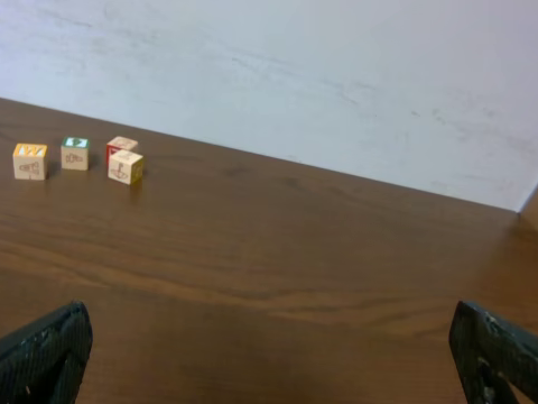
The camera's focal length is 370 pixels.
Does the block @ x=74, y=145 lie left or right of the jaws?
left

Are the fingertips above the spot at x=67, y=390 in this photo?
Yes.

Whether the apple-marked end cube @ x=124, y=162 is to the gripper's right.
No.

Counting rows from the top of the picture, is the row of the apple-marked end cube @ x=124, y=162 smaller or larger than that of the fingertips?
Smaller.

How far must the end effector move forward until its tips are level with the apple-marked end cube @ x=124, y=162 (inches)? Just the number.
13.7

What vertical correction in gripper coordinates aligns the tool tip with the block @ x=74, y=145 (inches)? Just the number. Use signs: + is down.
2.0

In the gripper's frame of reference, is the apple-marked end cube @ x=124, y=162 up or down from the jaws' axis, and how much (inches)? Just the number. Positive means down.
2.7

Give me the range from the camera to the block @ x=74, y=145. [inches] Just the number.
17.2

